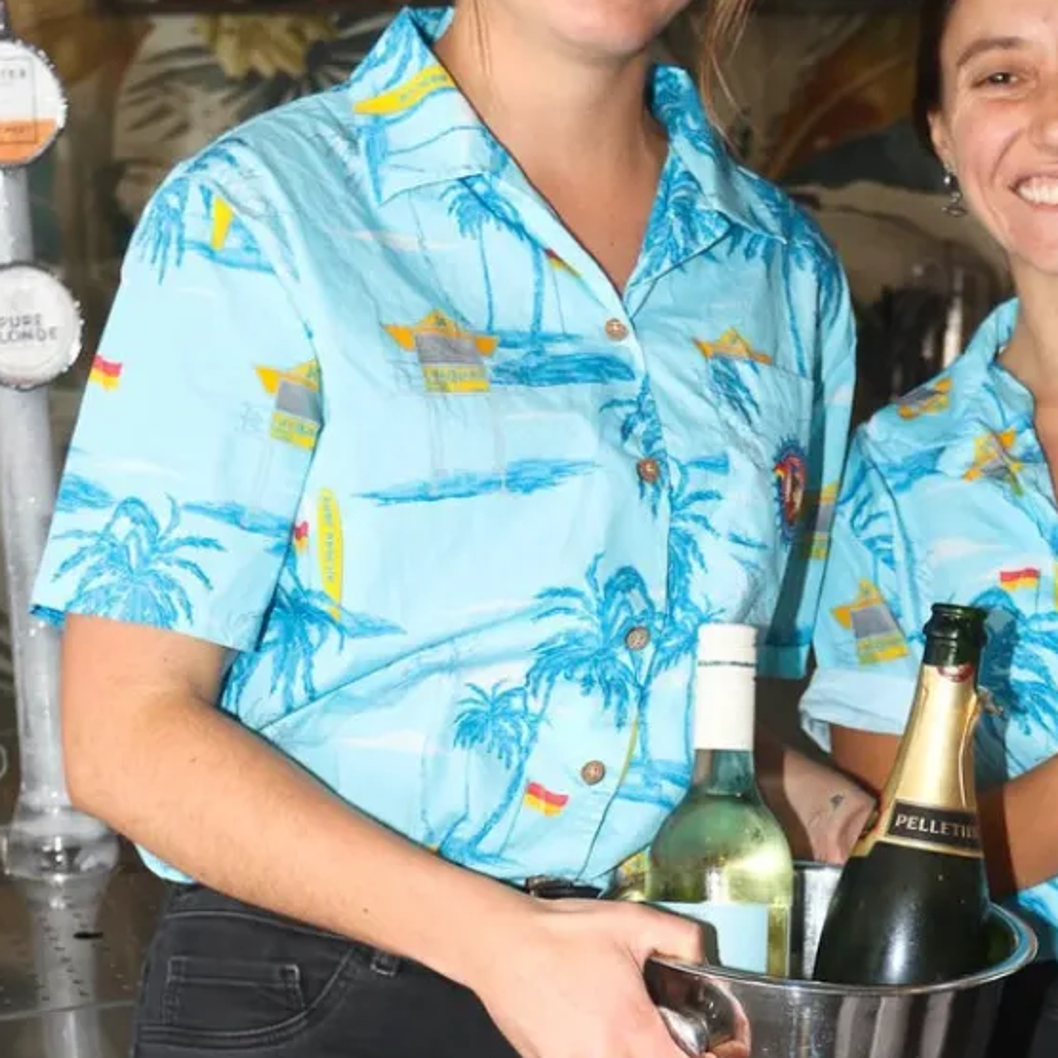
From where the picture was taken, the light blue hawaiian shirt at pixel (462, 456) is about 1.8 metres away.
From where the picture was taken, the champagne bottle at pixel (921, 835) is about 1.9 metres away.
From where the picture was taken, the spot at pixel (204, 801) is about 1.7 metres away.
From where the picture was taken, the spot at pixel (490, 140) is about 1.9 metres away.
From where the picture was taken, the spot at pixel (61, 959) is about 2.1 metres away.
